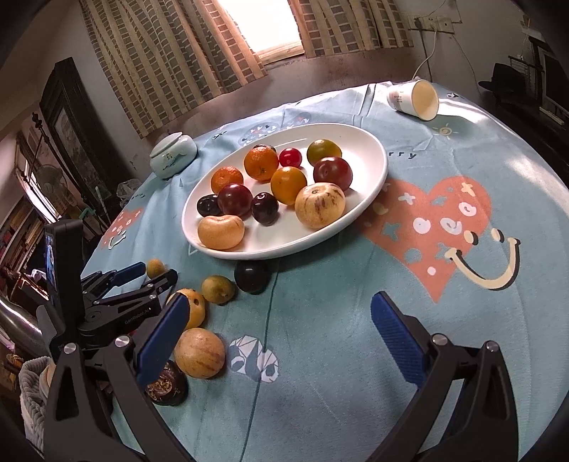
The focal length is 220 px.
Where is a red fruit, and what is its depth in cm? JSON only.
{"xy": [334, 170], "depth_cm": 19.9}
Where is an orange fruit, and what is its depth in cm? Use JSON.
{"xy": [287, 182], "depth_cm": 20.8}
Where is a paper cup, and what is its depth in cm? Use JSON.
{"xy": [415, 98], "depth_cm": 25.2}
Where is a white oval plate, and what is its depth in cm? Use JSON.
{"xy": [263, 239], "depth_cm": 21.6}
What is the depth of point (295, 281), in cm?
17.7
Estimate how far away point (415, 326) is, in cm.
7.2
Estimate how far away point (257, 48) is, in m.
0.749
